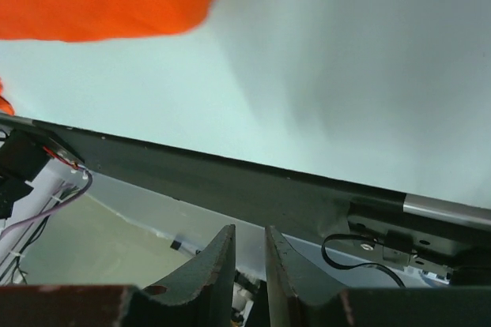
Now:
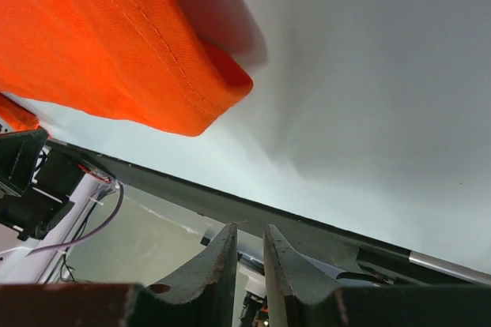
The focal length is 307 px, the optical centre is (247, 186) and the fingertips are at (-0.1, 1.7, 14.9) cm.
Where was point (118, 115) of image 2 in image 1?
[102, 31]
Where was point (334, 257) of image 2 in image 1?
[321, 224]
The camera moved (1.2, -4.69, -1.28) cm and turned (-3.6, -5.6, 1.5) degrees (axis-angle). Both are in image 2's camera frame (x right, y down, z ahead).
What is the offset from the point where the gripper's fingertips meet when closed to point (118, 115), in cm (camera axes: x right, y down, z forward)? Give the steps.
Same point in image 1: (102, 31)
Lens distortion: small
Without the rotation = (102, 31) rotated by (3.6, 5.6, -1.5) degrees = (129, 17)
Shift in y = 17 - 115 = -98 px
Pixels from centre = 17 - 186 = -169 px
Depth = (focal length * move down - pixels from centre * move ahead) / shift = (307 * (-4.69) - (-169) * (-1.28)) / (-98) = (-1439.83 - 216.32) / (-98) = -1656.15 / (-98) = 16.9 cm
Right of the camera = (x - centre x) * depth / focal length = (118 - 247) * 16.9 / 307 = -7.1 cm
Down from the camera = (y - centre y) * depth / focal length = (115 - 186) * 16.9 / 307 = -3.9 cm
From the fingertips = (right, down, depth) - fingertips = (-7.1, -3.9, 16.9) - (-0.1, 1.7, 14.9) = (-7.0, -5.6, 2.0) cm
Between the fingers? no
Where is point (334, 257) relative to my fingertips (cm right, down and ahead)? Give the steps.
Same point in image 1: (321, 224)
Lens distortion: small
Without the rotation = (321, 224) rotated by (3.6, 5.6, -1.5) degrees = (354, 203)
Shift in y = 203 - 257 = -54 px
Pixels from centre = 203 - 186 = 17 px
Depth = (focal length * move down - pixels from centre * move ahead) / shift = (307 * (-4.69) - 17 * (-1.28)) / (-54) = (-1439.83 - (-21.76)) / (-54) = -1418.07 / (-54) = 26.3 cm
Right of the camera = (x - centre x) * depth / focal length = (334 - 247) * 26.3 / 307 = 7.5 cm
Down from the camera = (y - centre y) * depth / focal length = (257 - 186) * 26.3 / 307 = 6.1 cm
From the fingertips = (right, down, depth) - fingertips = (7.5, 6.1, 26.3) - (-0.1, 1.7, 14.9) = (7.6, 4.4, 11.4) cm
Between the fingers? no
